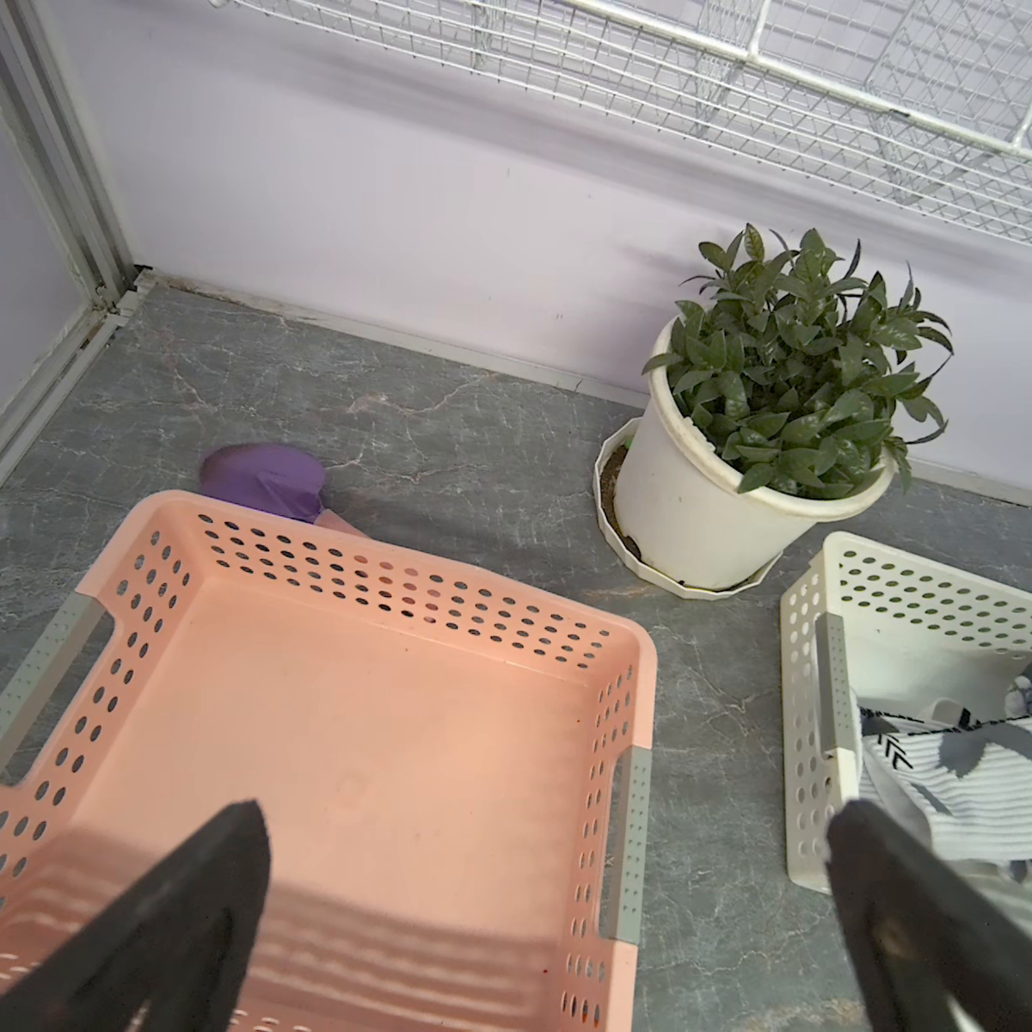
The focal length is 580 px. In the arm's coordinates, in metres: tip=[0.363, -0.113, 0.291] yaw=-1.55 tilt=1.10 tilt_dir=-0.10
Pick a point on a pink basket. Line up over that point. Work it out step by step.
Pink basket: at (331, 675)
Going straight down, the gripper lands at: (420, 915)
Error right in the picture ≈ -0.070 m
Error up in the picture ≈ 0.118 m
Picture right, in the arm's axes = (cos(yaw), sin(yaw)) = (cos(-1.55), sin(-1.55)) = (0.021, -1.000)
Picture up, in the arm's axes = (-sin(yaw), cos(yaw)) = (1.000, 0.021)
Move = error right × picture right + error up × picture up = -0.070 × (0.021, -1.000) + 0.118 × (1.000, 0.021) = (0.117, 0.072) m
Goal = tip + move = (0.363, -0.113) + (0.117, 0.072) = (0.480, -0.041) m
Distance to move = √(0.117² + 0.072²) = 0.137 m
Lined up before the move (within 0.02 m)? 0.137 ≥ 0.02, so no
